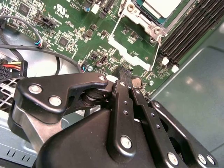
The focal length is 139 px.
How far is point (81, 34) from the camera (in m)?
0.188
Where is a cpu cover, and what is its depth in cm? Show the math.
Location: (125, 53)
Edges: (109, 36), (147, 71)
Span in pixels = √((147 − 109)² + (71 − 36)²) = 52 px
Physical span ≈ 7.9 cm
Distance = focal length × physical span ÷ span in pixels = 139 × 7.9 ÷ 52 = 21.1 cm
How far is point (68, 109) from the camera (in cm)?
9.5
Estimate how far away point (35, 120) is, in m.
0.066
